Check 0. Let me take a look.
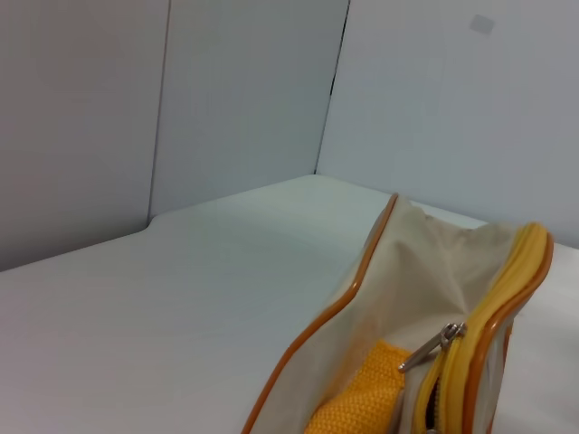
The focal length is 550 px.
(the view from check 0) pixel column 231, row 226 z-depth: 60.0 centimetres
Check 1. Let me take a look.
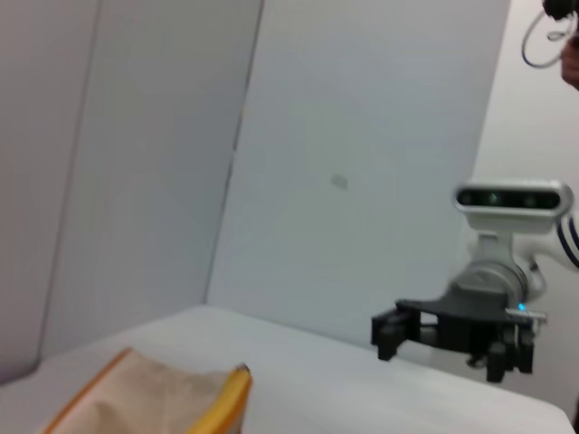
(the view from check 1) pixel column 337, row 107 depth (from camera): 93.5 centimetres
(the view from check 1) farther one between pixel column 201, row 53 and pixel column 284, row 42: pixel column 284, row 42
